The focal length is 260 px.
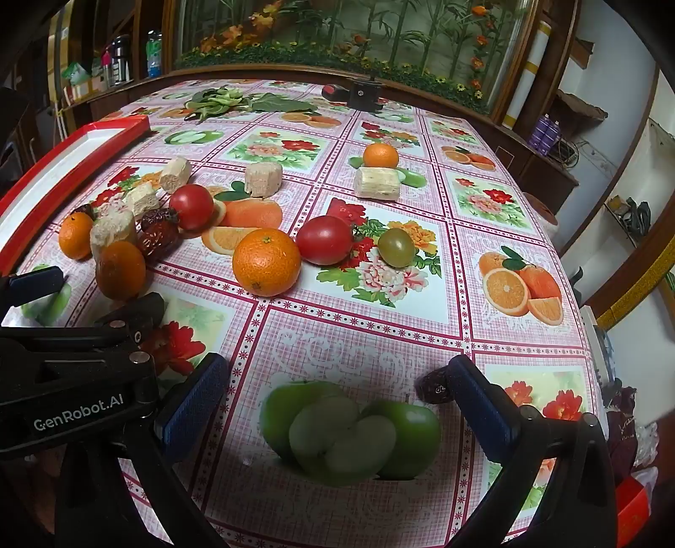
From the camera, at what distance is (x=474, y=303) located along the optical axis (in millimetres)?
157

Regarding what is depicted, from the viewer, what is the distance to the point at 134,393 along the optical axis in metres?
0.06

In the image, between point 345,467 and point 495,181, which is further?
point 495,181

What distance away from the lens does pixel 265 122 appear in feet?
0.97

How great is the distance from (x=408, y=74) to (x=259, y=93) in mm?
928

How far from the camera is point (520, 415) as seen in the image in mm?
60

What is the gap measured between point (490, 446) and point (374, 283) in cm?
11.3

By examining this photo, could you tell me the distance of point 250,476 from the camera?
0.08 metres

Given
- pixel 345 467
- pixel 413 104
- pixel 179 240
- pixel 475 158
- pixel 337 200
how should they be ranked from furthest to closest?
pixel 413 104, pixel 475 158, pixel 337 200, pixel 179 240, pixel 345 467

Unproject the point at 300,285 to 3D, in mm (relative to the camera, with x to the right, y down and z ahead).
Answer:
(-20, 3, 148)

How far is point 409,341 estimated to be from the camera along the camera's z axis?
137mm

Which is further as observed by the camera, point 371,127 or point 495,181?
point 371,127

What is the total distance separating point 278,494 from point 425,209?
0.23 m

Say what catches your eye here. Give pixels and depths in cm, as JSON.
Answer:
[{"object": "green tomato", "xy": [396, 247], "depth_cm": 15.7}, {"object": "red tomato", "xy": [325, 240], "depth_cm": 14.5}]

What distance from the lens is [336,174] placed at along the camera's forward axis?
232 millimetres

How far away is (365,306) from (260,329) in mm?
59

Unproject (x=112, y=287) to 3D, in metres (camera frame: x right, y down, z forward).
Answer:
(-0.120, 0.004, 0.102)

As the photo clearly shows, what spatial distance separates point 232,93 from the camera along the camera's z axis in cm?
32.3
